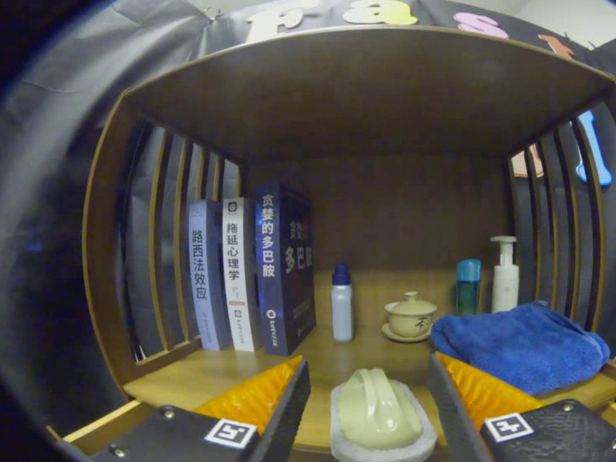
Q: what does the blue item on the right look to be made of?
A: soft fabric, like towelling
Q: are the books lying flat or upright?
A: The three books are standing upright.
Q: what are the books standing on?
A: a wooden shelf
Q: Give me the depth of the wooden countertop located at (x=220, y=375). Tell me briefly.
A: Roughly 28.1cm from the viewpoint.
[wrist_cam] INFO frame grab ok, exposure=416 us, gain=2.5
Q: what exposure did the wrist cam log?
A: 416 us
